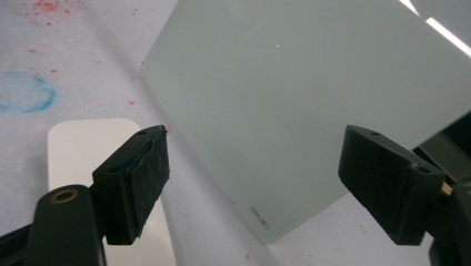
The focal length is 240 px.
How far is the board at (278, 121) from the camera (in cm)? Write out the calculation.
Physical span ≈ 20.9 cm
Edge pixels: (172, 121), (453, 121)
Span in the image = 453 - 172 = 281 px
Distance from the camera = focal length · physical span / span in the image = 240 · 20.9 / 281 = 17.9 cm
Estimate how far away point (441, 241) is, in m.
0.07
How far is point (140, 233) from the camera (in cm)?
7.4
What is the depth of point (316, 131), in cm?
16.8
